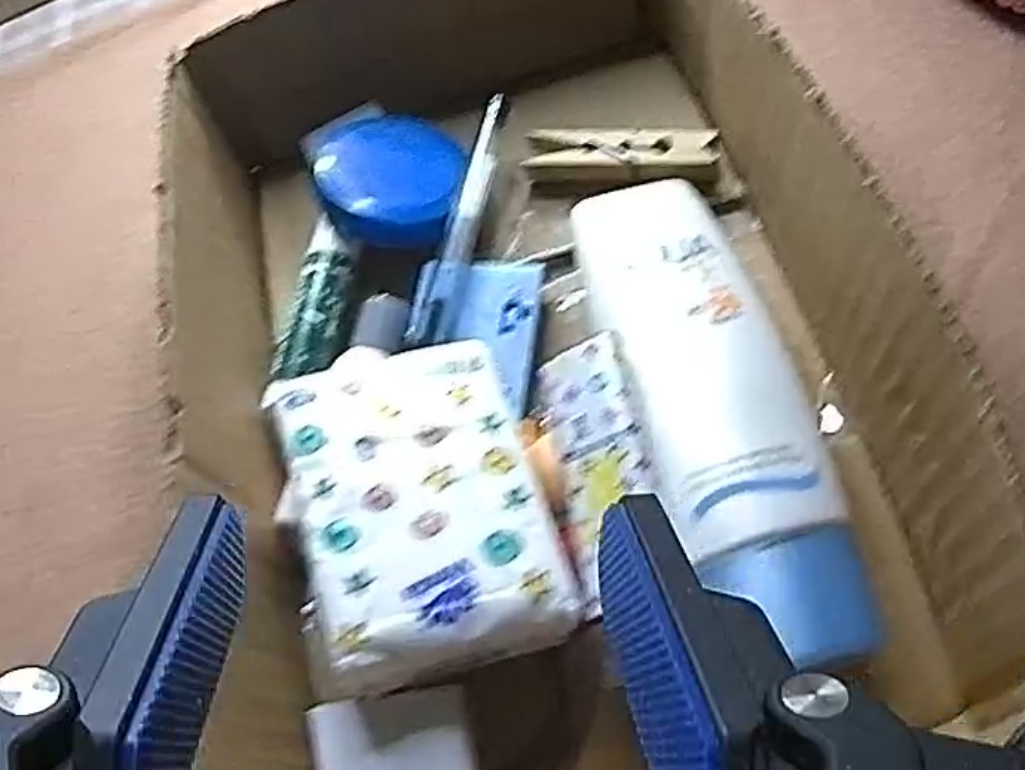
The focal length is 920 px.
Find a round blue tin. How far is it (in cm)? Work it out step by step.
Pixel: (392, 177)
Endpoints: (312, 182), (459, 182)
Apparent size = 459 - 312 = 147 px
Physical size: about 4.5 cm
Depth = focal length * physical size / apparent size = 920 * 4.5 / 147 = 28.2 cm
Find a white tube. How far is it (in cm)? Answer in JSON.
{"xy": [710, 350], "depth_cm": 21.6}
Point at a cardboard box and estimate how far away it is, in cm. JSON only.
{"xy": [835, 241], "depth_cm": 21.6}
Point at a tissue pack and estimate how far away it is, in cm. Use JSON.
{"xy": [413, 498], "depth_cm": 20.0}
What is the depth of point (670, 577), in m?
0.095
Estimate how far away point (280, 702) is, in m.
0.204
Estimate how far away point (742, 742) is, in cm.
7.0
